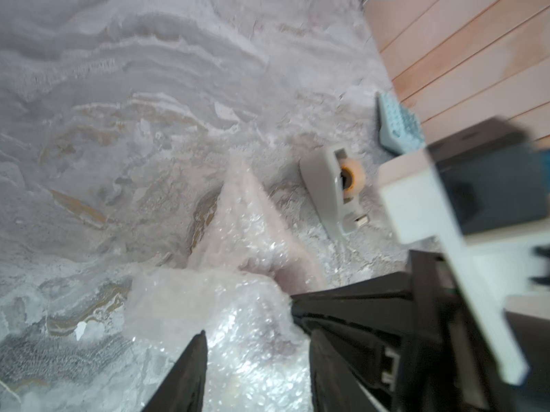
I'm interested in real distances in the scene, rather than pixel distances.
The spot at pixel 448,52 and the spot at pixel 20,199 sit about 69 centimetres from each other.
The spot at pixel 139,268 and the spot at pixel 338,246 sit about 25 centimetres from each other.
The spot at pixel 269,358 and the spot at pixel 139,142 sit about 22 centimetres from each other.
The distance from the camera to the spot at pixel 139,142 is 22 centimetres.
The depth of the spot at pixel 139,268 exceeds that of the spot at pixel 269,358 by 5 centimetres.
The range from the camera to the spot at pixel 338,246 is 33 centimetres.
